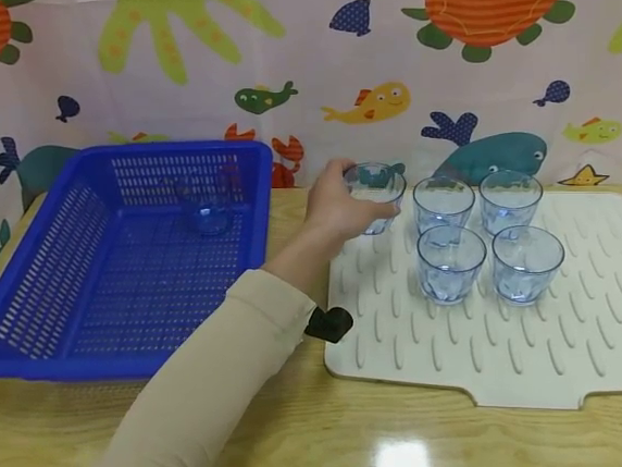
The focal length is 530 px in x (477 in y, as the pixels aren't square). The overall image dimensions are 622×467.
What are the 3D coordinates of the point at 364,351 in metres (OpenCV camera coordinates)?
(0.057, 0.138, 0.579)

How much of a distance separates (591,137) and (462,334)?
0.343 meters

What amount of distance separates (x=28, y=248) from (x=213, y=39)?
33.4cm

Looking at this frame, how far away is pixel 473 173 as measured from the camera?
734 mm

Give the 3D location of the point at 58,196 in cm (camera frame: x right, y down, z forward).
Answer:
(-30.7, -5.1, 64.5)

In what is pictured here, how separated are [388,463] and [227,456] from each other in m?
0.149

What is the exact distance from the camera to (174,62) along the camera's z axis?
0.623 meters

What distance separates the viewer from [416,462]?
1.650 ft

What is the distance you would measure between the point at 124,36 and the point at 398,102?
13.51 inches

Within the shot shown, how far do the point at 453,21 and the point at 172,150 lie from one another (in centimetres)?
39.4

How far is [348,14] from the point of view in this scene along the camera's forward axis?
1.841 feet

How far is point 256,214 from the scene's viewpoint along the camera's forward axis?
1.980 ft

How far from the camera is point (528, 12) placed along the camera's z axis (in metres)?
0.547

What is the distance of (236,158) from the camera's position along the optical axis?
70.1cm

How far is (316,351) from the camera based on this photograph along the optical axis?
58.9 centimetres

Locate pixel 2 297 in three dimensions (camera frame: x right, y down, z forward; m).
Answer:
(-0.305, 0.069, 0.538)

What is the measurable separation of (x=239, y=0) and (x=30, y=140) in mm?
370

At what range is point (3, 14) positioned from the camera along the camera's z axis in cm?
58.9
